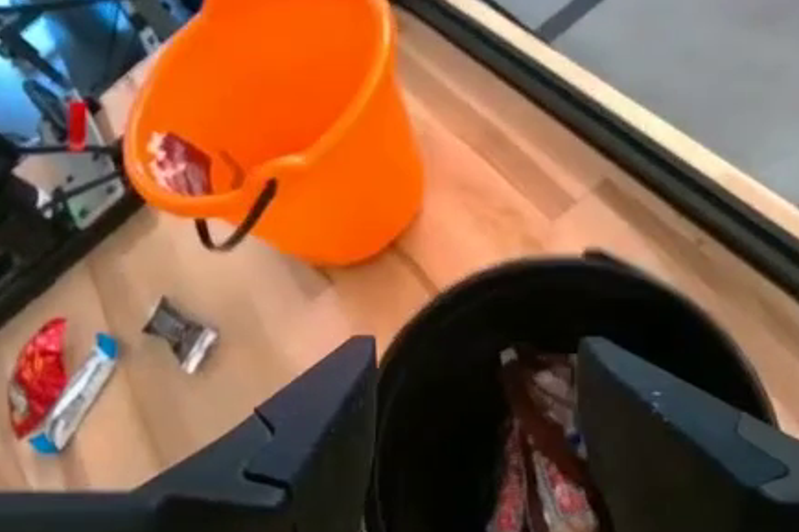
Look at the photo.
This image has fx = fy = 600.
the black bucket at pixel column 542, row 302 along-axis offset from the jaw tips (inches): 5
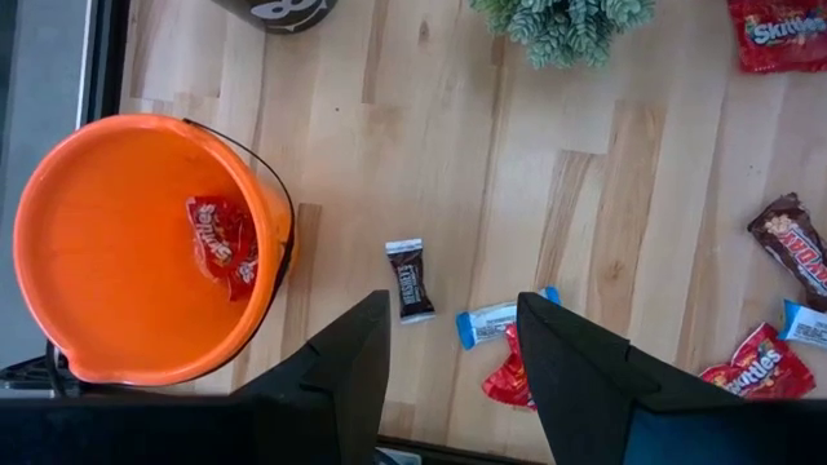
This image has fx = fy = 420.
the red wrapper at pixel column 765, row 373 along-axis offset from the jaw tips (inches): 7
